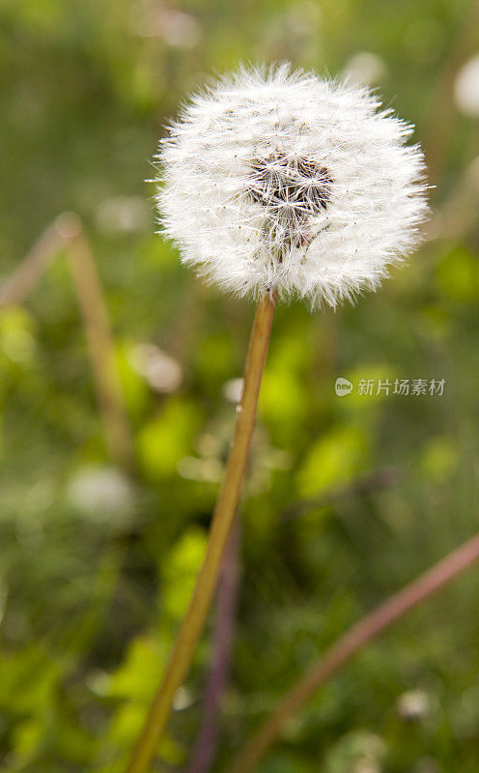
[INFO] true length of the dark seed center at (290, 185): 13 mm
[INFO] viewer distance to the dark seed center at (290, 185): 171 mm
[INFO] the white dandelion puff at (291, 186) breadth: 44 mm
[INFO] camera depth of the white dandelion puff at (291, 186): 171 mm
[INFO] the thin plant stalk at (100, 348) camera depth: 305 mm
